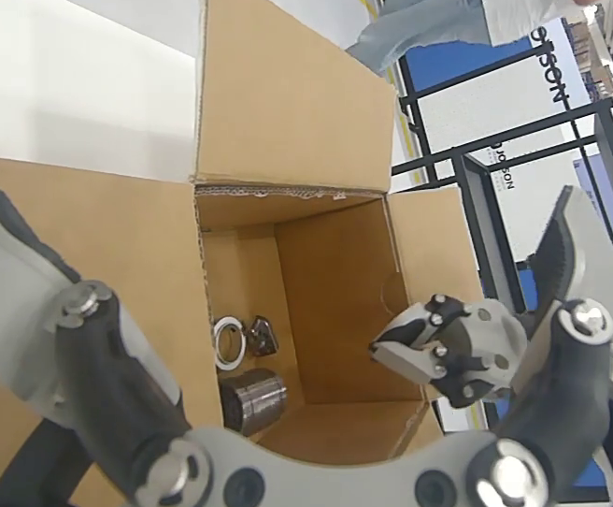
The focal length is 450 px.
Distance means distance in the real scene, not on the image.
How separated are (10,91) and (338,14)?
8.883 ft

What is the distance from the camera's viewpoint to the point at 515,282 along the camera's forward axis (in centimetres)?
127.2

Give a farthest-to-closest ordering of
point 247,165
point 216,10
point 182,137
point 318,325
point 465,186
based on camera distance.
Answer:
1. point 465,186
2. point 318,325
3. point 182,137
4. point 247,165
5. point 216,10

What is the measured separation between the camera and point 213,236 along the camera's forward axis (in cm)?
48.0

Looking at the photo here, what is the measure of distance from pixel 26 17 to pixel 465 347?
0.428 metres

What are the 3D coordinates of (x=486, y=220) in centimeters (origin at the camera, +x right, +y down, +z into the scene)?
(46.4, -8.2, 112.8)

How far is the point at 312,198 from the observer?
420 millimetres

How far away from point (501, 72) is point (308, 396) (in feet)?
10.157

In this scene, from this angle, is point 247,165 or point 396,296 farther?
point 396,296

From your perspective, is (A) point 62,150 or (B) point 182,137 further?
(B) point 182,137

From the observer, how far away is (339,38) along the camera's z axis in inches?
100.06

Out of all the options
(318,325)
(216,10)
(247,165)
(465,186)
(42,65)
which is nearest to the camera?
(216,10)

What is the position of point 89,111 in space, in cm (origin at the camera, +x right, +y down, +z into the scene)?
(-18.5, -11.9, 37.7)

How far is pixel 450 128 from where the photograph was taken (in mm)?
3138

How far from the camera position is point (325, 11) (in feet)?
8.029

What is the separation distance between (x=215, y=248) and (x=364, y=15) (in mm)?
3143

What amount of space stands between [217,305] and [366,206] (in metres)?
0.193

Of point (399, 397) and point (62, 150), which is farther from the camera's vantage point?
point (399, 397)

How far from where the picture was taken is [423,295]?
51.8 centimetres

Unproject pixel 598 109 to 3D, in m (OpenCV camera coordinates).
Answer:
(0.619, -0.295, 0.857)

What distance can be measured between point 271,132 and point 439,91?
3237 millimetres

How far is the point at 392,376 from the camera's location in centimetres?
51.9

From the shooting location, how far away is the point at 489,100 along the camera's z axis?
2993 mm
